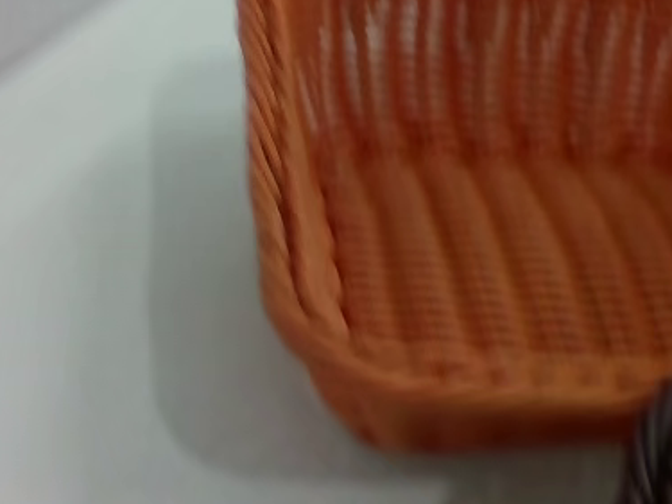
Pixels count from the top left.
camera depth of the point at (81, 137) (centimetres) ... 57.3
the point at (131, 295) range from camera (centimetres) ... 51.6
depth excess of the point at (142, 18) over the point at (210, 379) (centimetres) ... 13.8
